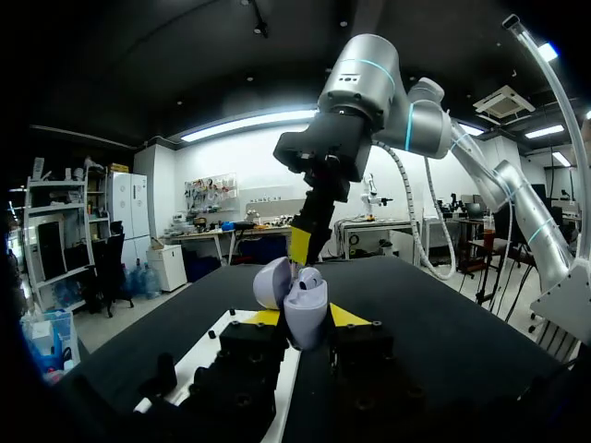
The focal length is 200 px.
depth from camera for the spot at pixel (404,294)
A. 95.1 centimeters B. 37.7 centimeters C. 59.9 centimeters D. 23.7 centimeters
B.
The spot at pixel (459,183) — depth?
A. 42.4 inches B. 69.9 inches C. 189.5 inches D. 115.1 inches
D.
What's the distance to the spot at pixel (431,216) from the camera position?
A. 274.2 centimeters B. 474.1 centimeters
A.
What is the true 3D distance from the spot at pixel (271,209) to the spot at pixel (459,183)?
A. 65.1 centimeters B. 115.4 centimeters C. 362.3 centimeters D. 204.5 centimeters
C.
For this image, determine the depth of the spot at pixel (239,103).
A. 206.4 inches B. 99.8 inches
B.
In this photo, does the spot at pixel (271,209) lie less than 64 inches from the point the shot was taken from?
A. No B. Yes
A.
